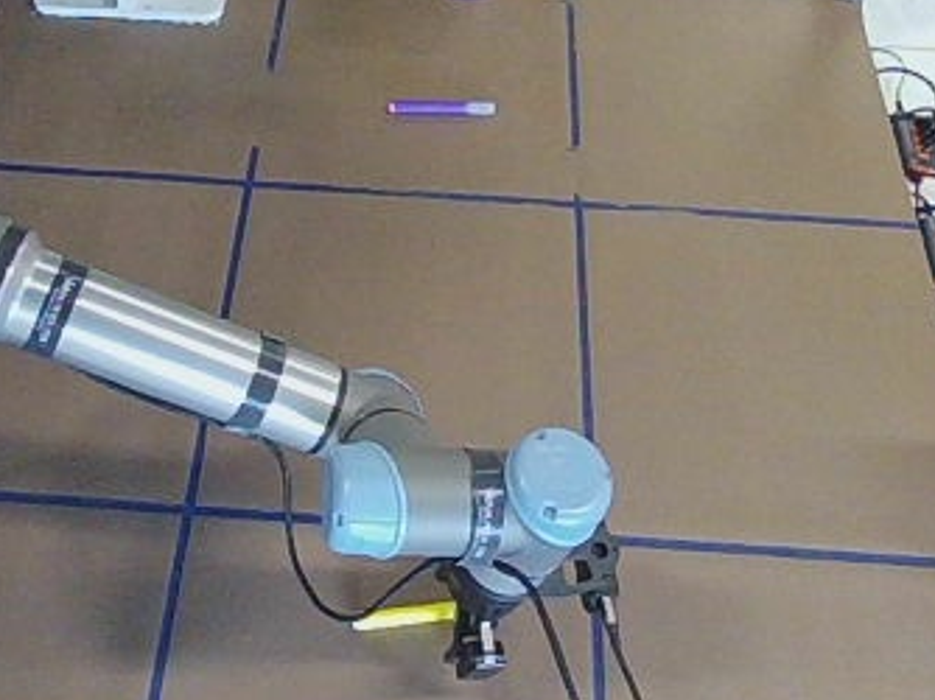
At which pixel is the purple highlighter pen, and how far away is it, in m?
(396, 107), 1.318 m
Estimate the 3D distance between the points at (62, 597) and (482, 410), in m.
0.45
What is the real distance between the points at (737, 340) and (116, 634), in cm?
70.5
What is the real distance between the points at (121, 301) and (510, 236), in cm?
55.9
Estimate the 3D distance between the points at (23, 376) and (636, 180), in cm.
74.2
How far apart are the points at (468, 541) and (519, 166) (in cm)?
64.0
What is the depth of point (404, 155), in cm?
127.7
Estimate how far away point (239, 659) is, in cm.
94.3
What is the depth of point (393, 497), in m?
0.69
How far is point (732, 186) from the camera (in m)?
1.25
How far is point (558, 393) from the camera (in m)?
1.09
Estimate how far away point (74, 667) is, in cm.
93.9
